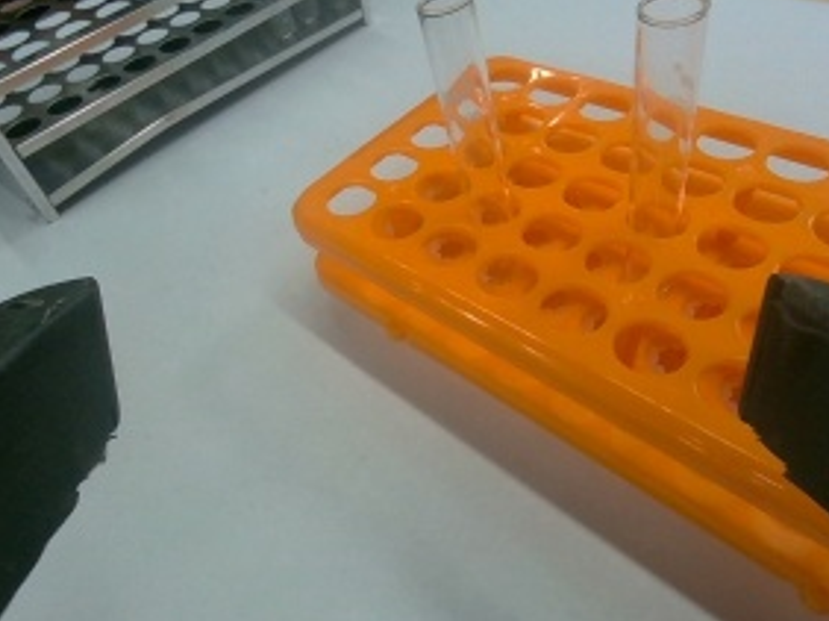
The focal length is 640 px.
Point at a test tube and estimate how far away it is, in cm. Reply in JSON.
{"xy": [674, 10], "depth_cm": 14.2}
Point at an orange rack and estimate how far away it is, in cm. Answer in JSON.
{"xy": [592, 319], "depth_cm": 17.6}
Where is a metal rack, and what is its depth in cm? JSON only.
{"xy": [104, 54], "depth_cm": 33.8}
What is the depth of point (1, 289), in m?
0.301
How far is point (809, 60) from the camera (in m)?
0.316
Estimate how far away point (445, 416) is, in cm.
21.6
